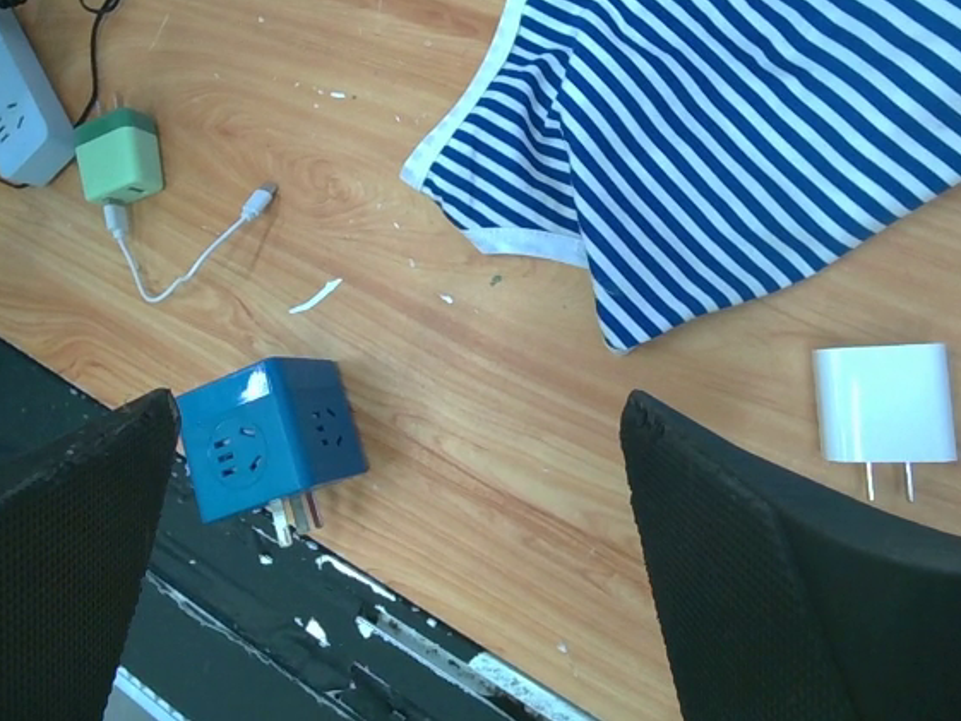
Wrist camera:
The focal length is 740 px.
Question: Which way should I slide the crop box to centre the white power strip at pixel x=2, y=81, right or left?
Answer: left

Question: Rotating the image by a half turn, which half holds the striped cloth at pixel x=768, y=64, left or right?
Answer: left

